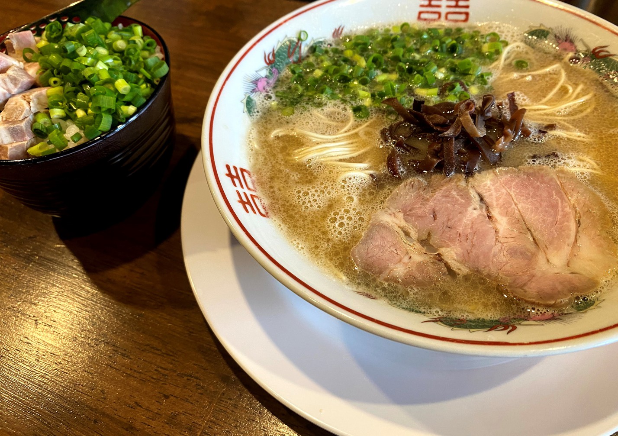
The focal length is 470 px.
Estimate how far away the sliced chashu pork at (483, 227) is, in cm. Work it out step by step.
Opposite edges: (371, 217), (615, 254)
Actual span ≈ 11.0 cm
Apparent span = sqrt((615 - 371)^2 + (254 - 217)^2) = 247 px
Depth = focal length * actual span / apparent span = 470 * 11.0 / 247 = 20.9 cm
